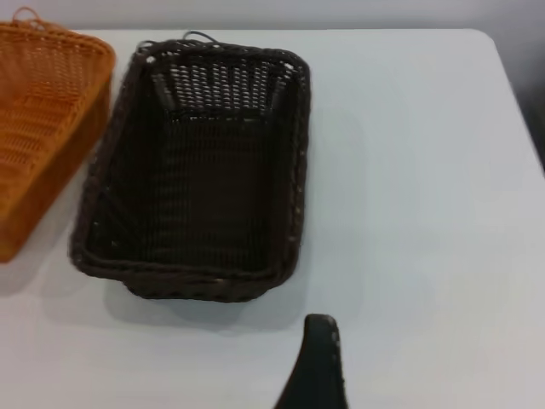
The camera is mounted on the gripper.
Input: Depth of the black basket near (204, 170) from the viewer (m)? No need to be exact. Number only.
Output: 0.59
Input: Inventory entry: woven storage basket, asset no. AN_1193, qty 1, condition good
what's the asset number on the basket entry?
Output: AN_1193
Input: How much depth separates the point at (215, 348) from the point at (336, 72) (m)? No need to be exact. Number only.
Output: 0.20
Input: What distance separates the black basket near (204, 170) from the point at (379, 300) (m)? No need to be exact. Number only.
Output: 0.24
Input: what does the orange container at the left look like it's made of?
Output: woven wicker or wicker-like plastic
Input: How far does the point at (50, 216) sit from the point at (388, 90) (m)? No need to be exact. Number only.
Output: 0.43
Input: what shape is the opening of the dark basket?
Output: It's roughly rectangular with rounded corners.
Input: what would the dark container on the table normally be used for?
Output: holding or carrying small items
